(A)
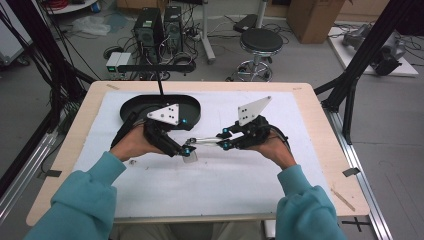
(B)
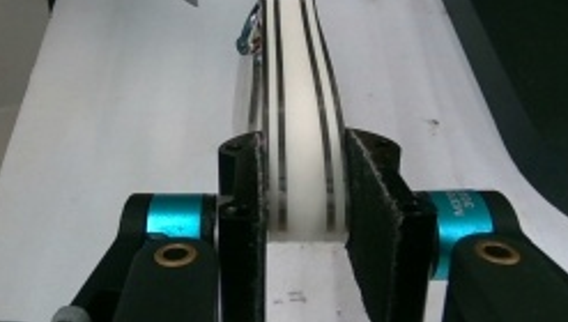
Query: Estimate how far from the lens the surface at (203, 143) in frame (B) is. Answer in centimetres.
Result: Approximately 29.8 cm
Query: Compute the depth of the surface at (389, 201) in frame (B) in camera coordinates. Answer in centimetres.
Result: Approximately 7.8 cm
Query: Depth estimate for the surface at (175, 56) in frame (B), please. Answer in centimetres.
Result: Approximately 34.2 cm
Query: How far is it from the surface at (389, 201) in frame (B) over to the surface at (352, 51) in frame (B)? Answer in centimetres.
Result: Approximately 29.4 cm
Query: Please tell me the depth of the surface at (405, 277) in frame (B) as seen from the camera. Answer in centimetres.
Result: Approximately 7.7 cm
